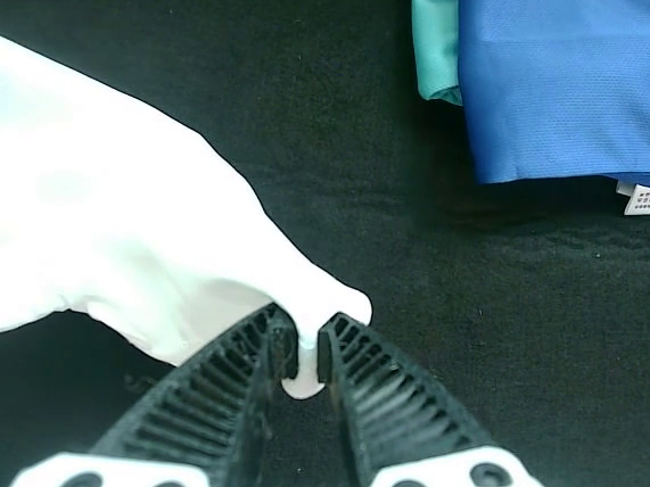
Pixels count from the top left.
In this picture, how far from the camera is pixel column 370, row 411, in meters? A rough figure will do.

0.09 m

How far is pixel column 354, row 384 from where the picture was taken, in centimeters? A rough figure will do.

10 cm

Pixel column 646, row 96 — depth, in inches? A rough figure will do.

9 in

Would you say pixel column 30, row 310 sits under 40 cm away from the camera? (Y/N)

Y

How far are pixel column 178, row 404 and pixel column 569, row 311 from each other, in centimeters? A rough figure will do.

22 cm

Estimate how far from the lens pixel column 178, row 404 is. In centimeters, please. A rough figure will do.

9 cm

